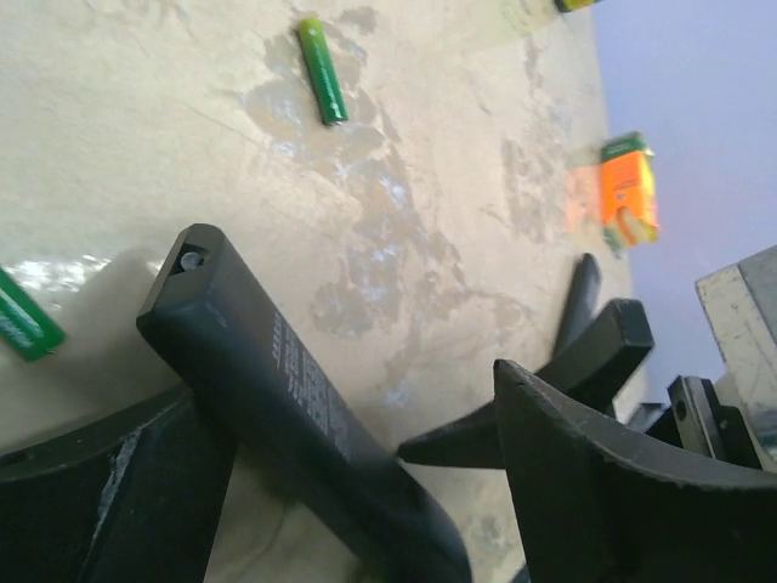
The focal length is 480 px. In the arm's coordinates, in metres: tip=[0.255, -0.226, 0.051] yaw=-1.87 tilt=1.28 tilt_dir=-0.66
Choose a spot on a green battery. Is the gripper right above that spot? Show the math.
Green battery: pixel (317, 55)
Where the gripper would land: (283, 381)
Error right in the picture ≈ -0.005 m (measured parallel to the ground, though from here the point appears right of the landing spot)
Error up in the picture ≈ 0.135 m
Picture right, in the arm's axes = (cos(yaw), sin(yaw)) = (cos(-1.87), sin(-1.87)) = (-0.295, -0.956)
Picture up, in the arm's axes = (-sin(yaw), cos(yaw)) = (0.956, -0.295)
Move = error right × picture right + error up × picture up = -0.005 × (-0.295, -0.956) + 0.135 × (0.956, -0.295) = (0.131, -0.035) m
New position = tip + move = (0.255, -0.226) + (0.131, -0.035) = (0.386, -0.261) m
Distance to move = √(0.131² + (-0.035)²) = 0.136 m
Lined up (within 0.02 m)? 0.136 ≥ 0.02, so no
